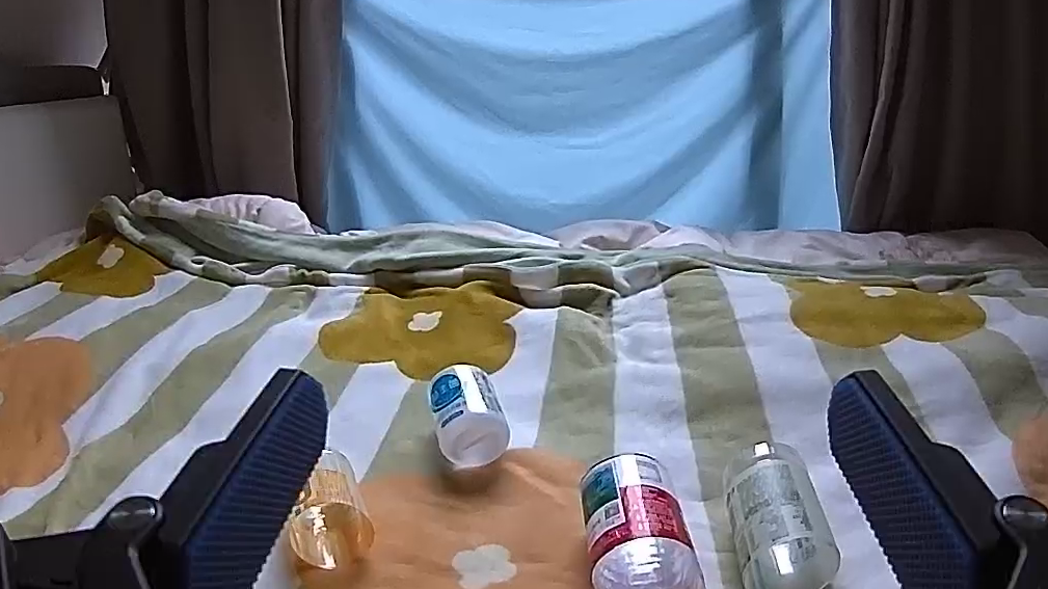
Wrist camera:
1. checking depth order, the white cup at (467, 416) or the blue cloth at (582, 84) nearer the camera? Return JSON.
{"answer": "white cup"}
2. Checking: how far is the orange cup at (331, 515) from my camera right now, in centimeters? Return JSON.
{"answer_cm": 37.8}
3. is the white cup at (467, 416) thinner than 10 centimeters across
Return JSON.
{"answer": true}
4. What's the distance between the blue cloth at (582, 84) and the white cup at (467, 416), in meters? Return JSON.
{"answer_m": 0.911}
